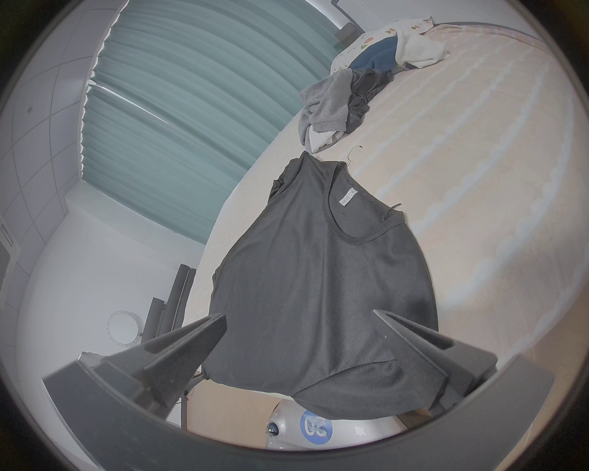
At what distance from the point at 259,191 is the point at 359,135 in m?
0.480

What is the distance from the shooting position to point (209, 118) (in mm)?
1228

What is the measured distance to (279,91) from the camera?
1137 millimetres

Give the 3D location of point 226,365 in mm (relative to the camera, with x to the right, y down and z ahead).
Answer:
(-156, 302, 288)

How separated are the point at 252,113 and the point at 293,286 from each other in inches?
64.96

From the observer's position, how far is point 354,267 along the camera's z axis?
18.2 centimetres

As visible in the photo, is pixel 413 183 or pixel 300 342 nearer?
pixel 413 183

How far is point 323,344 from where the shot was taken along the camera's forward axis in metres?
0.158

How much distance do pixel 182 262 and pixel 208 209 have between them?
3.208 ft

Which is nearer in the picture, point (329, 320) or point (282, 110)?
point (329, 320)

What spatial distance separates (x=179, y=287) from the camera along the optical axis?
1.937 m

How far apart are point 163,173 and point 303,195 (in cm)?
214.3

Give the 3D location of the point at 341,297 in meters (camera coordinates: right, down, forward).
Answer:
(0.056, 0.073, 0.175)

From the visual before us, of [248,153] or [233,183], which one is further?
[233,183]

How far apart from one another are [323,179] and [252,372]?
1.273ft

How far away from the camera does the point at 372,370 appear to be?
0.354ft

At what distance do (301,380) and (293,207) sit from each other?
0.318m

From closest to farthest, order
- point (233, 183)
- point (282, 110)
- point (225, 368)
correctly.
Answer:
point (225, 368) → point (282, 110) → point (233, 183)

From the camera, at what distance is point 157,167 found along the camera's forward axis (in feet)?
4.827

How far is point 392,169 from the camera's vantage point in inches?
7.76

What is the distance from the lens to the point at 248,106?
47.61 inches

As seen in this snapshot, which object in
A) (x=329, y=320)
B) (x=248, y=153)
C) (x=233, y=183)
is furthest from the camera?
(x=233, y=183)

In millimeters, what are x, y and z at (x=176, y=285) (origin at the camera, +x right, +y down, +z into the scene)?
(-1704, 727, 1927)
